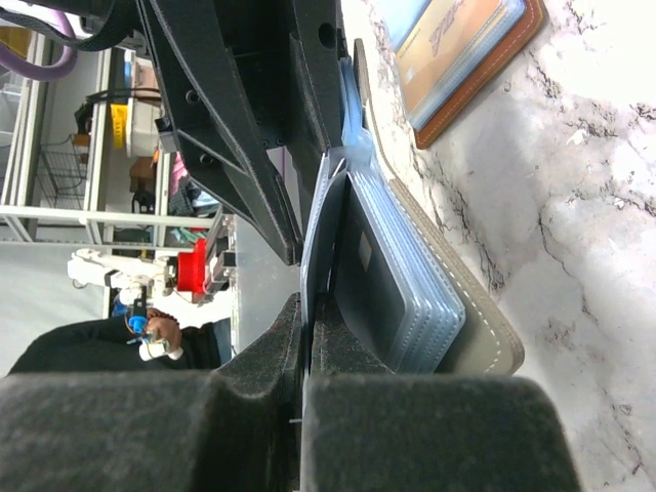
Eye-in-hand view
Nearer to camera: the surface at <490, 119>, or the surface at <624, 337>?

I'd say the surface at <624, 337>.

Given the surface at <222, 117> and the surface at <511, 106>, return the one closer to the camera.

Closer: the surface at <222, 117>

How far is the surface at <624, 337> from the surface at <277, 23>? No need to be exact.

Best guess: 7 inches.

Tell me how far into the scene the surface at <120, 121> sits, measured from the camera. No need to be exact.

I'd estimate 83 inches.

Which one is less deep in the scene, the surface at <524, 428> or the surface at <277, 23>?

That would be the surface at <524, 428>.

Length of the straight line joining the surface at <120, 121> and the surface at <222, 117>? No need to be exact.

roughly 92 inches

